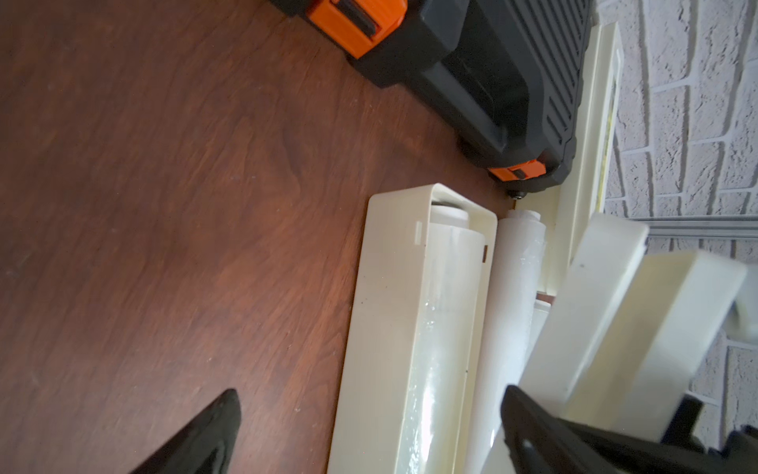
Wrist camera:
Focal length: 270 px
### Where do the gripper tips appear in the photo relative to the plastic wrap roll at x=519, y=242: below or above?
below

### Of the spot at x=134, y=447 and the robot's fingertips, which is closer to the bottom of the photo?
the spot at x=134, y=447

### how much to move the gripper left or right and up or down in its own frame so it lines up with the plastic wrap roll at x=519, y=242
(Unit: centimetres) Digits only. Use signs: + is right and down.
[17.0, 5.2]

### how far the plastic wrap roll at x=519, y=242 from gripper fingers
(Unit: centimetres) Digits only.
27.7

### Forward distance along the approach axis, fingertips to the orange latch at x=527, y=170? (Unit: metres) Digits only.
0.214

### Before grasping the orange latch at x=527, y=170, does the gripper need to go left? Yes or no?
no

